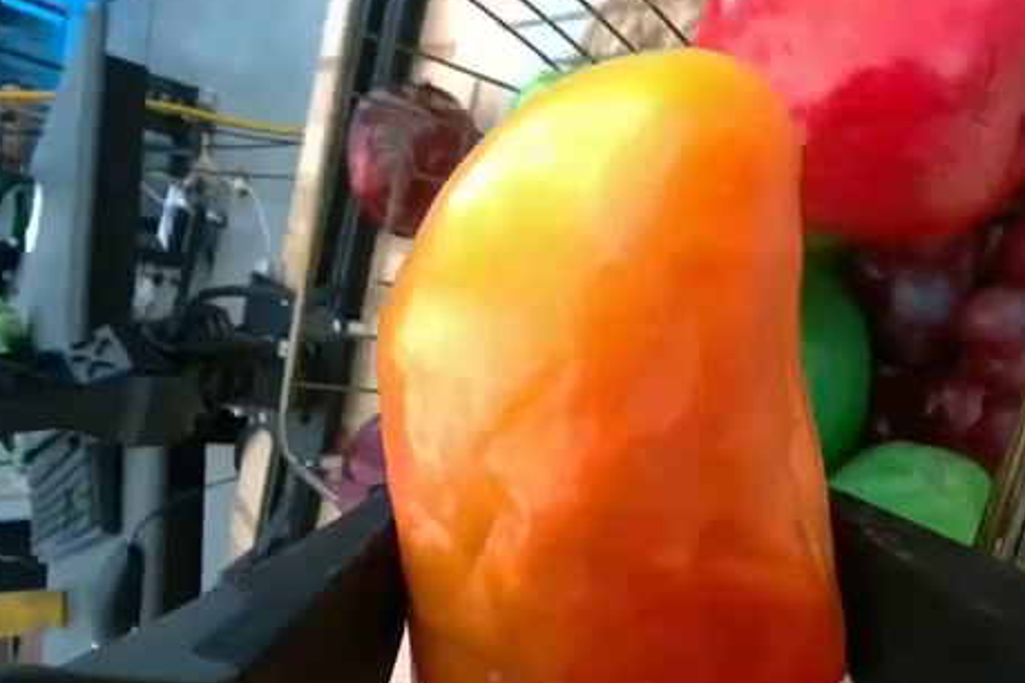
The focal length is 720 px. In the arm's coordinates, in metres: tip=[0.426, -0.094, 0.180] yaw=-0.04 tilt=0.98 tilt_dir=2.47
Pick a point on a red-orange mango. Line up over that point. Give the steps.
Red-orange mango: at (612, 387)
Spot straight below the gripper: (1020, 511)
Offset right in the picture ≈ 0.026 m (measured in the arm's xy plane; from this camera angle, the point appears left of the landing spot)
Offset up in the picture ≈ 0.013 m
Picture right, in the arm's axes = (cos(yaw), sin(yaw)) = (cos(-0.04), sin(-0.04)) = (0.999, -0.040)
Picture up, in the arm's axes = (-sin(yaw), cos(yaw)) = (0.040, 0.999)
Move = offset right × picture right + offset up × picture up = 0.026 × (0.999, -0.040) + 0.013 × (0.040, 0.999) = (0.026, 0.012) m
New position = tip + move = (0.426, -0.094) + (0.026, 0.012) = (0.452, -0.082) m
Length of the move = √(0.026² + 0.012²) = 0.029 m
Lined up already (within 0.02 m)? 0.029 ≥ 0.02, so no
